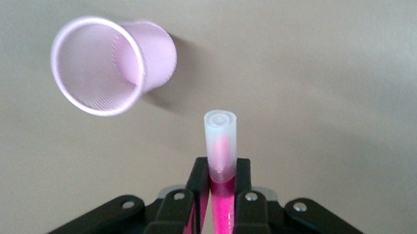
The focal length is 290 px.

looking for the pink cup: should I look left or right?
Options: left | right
left
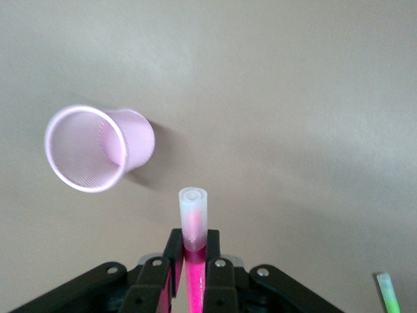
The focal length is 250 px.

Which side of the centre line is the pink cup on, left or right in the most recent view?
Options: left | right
left
